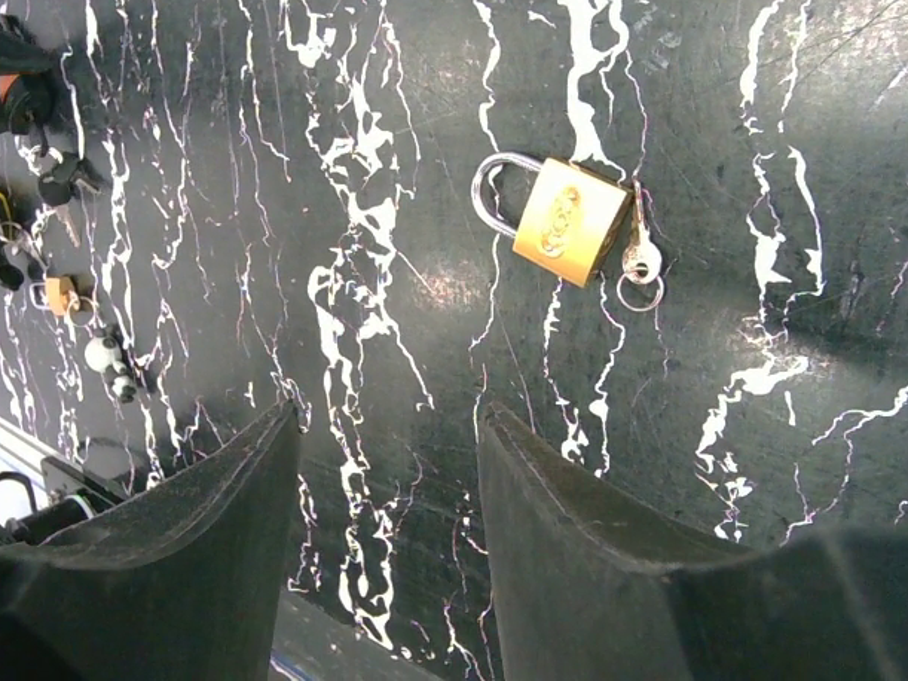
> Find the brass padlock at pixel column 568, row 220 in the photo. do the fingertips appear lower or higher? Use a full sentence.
The fingertips are lower in the photo.
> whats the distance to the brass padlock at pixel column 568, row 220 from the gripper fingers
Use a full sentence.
The Euclidean distance from the gripper fingertips to the brass padlock at pixel column 568, row 220 is 11.4 cm.
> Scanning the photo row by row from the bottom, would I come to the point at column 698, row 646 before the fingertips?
Yes.
